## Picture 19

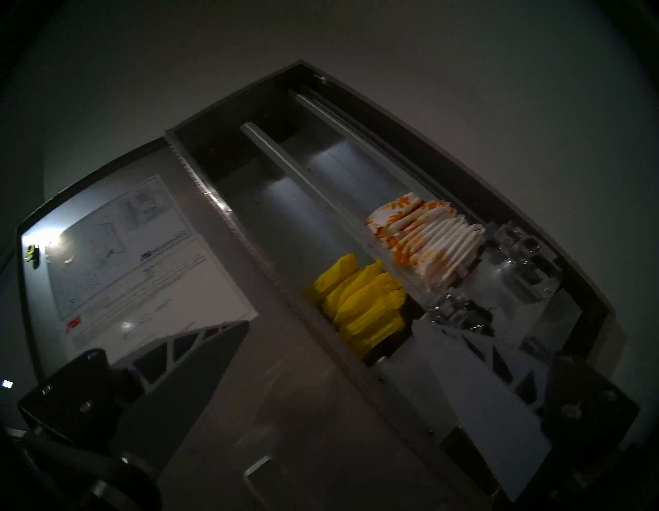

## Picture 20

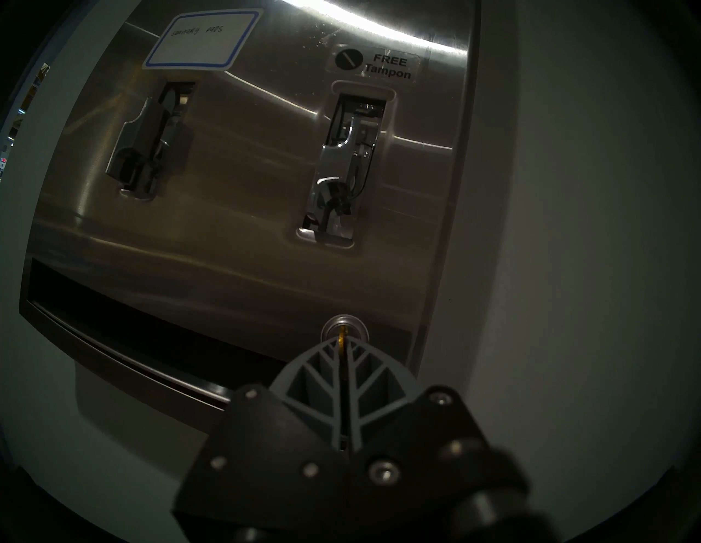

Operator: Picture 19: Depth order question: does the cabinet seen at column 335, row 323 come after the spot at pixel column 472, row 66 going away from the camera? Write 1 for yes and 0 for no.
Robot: 0
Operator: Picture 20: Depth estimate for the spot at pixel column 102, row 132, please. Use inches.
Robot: 6.1
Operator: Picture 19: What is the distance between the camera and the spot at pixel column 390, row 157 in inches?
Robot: 15.1
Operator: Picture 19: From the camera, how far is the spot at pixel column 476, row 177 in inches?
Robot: 12.5
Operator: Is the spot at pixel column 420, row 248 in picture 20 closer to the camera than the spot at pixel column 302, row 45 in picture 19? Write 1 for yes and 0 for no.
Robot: 1
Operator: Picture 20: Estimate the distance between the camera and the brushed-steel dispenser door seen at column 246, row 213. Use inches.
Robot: 5.8
